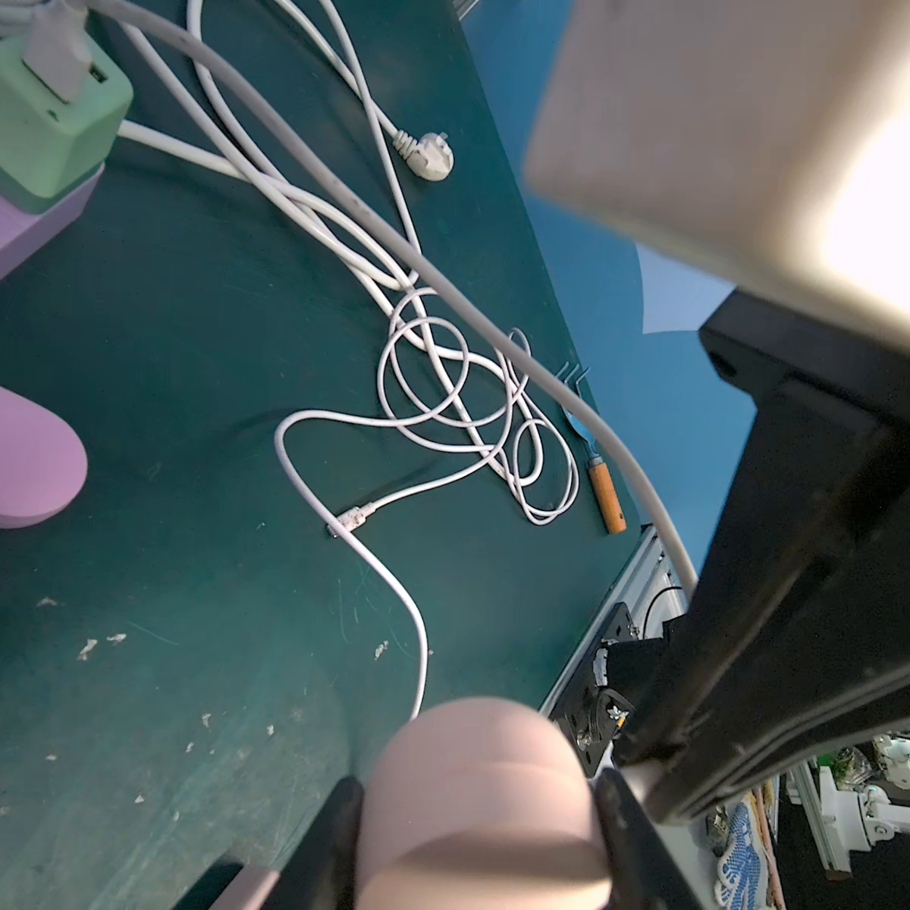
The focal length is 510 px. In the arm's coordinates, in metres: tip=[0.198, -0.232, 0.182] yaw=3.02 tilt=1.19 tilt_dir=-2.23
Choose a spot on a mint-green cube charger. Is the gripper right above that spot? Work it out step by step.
Mint-green cube charger: pixel (32, 140)
Where the gripper would land: (120, 774)
Offset right in the image ≈ -0.093 m
Offset up in the image ≈ 0.170 m
Image right, in the arm's axes = (cos(yaw), sin(yaw)) = (cos(3.02), sin(3.02)) = (-0.993, 0.121)
Image up, in the arm's axes = (-sin(yaw), cos(yaw)) = (-0.121, -0.993)
Move = offset right × image right + offset up × image up = -0.093 × (-0.993, 0.121) + 0.170 × (-0.121, -0.993) = (0.072, -0.180) m
New position = tip + move = (0.198, -0.232) + (0.072, -0.180) = (0.270, -0.412) m
Length of the move = √(0.072² + (-0.180)²) = 0.194 m
Lined up (within 0.02 m)? 0.194 ≥ 0.02, so no
